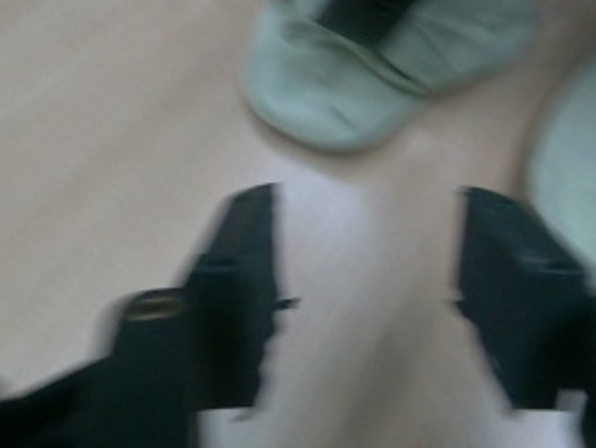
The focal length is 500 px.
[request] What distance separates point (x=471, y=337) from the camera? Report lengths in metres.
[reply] 0.142 m
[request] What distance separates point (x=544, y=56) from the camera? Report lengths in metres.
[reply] 0.188 m
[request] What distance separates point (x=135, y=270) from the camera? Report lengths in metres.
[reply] 0.169 m
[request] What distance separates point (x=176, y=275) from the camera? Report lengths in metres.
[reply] 0.166 m
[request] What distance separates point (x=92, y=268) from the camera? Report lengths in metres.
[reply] 0.172 m
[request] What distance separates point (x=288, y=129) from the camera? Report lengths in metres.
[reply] 0.183 m
